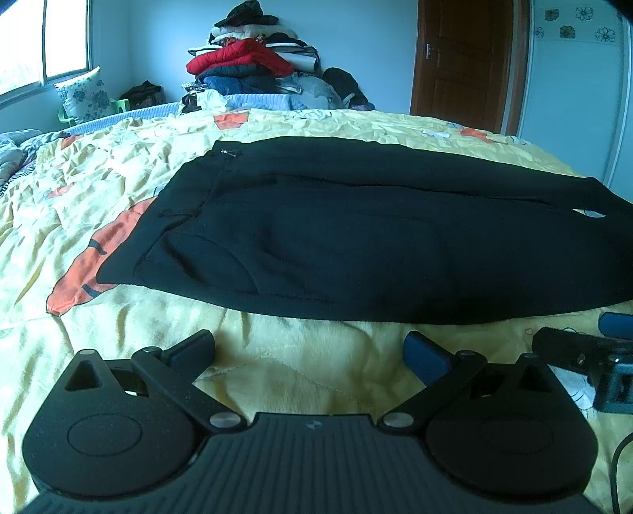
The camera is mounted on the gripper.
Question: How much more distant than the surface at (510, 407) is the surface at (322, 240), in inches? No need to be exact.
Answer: 6

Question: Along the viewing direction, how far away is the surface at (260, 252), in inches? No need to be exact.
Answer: 7

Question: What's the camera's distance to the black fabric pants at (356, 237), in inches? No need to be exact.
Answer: 8

